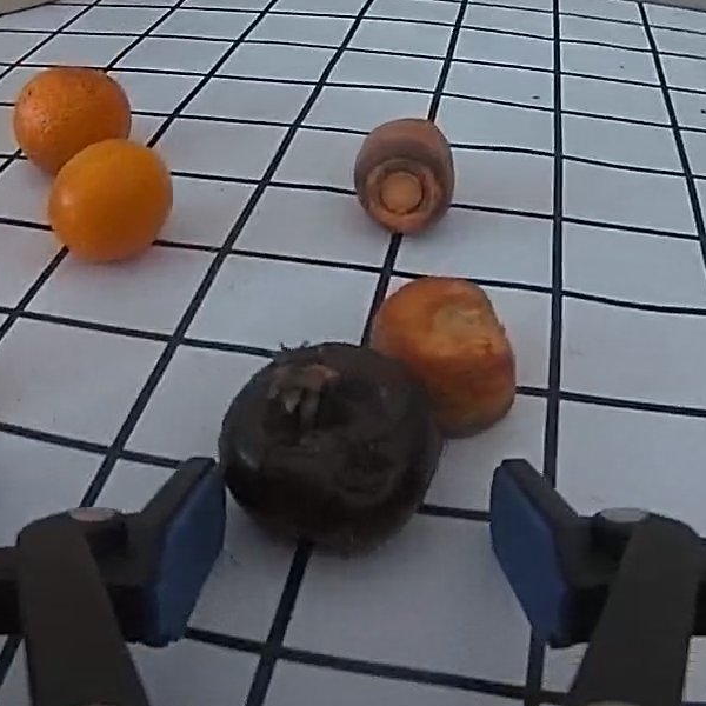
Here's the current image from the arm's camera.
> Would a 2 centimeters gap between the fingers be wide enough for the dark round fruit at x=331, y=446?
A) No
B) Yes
A
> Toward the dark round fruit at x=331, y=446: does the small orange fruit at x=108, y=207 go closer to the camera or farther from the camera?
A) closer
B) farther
A
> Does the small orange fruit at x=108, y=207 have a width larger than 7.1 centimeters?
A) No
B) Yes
A
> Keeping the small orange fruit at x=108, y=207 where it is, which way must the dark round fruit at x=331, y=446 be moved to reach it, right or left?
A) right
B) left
B
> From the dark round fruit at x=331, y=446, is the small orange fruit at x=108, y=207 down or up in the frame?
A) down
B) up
B
